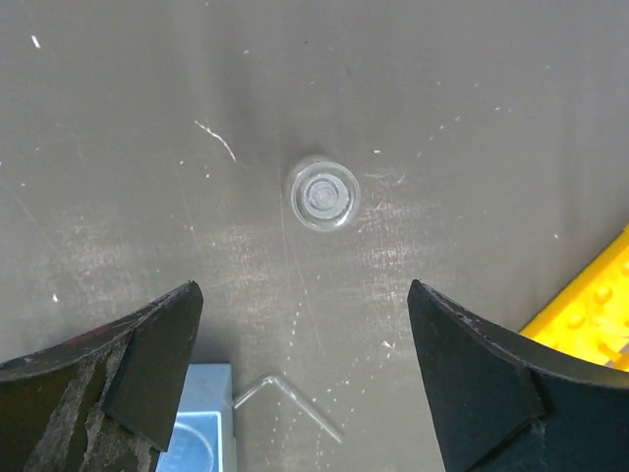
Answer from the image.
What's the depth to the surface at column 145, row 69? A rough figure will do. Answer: 27 centimetres.
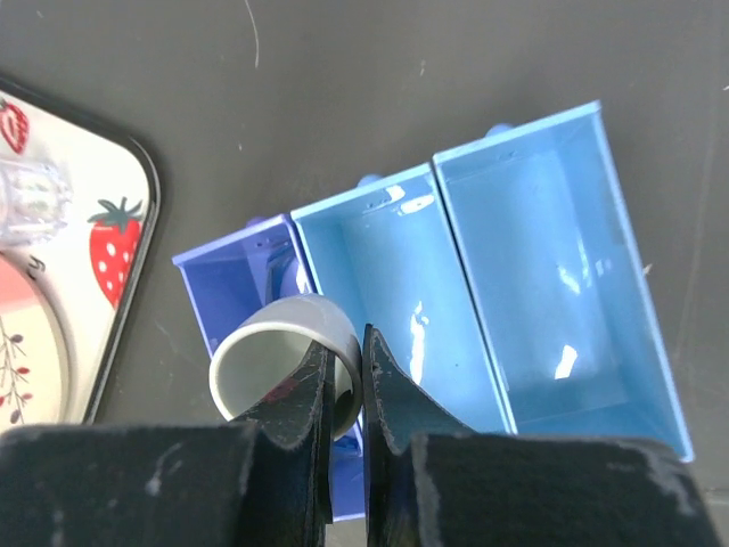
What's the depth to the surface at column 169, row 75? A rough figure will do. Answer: 32 centimetres.
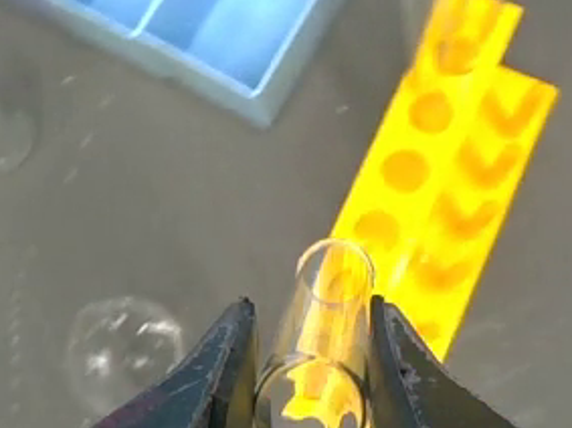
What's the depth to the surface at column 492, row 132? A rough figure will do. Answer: 45 centimetres.
